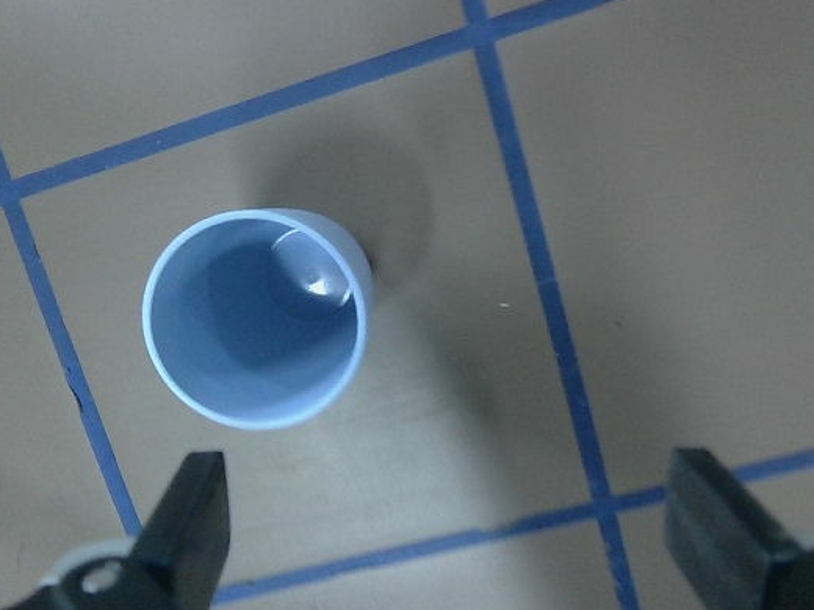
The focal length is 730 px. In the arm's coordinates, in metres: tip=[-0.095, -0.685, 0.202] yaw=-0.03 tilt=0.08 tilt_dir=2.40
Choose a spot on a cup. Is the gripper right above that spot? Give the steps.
Cup: at (257, 297)
Spot straight below the gripper: (452, 306)
Gap right in the picture ≈ -0.092 m
Gap up in the picture ≈ 0.007 m
Picture right, in the arm's axes = (cos(yaw), sin(yaw)) = (cos(-0.03), sin(-0.03)) = (1.000, -0.030)
Picture up, in the arm's axes = (-sin(yaw), cos(yaw)) = (0.030, 1.000)
Move = gap right × picture right + gap up × picture up = -0.092 × (1.000, -0.030) + 0.007 × (0.030, 1.000) = (-0.092, 0.010) m
Goal = tip + move = (-0.095, -0.685) + (-0.092, 0.010) = (-0.187, -0.675) m
Distance to move = √((-0.092)² + 0.010²) = 0.093 m
Lined up (within 0.02 m)? 0.093 ≥ 0.02, so no
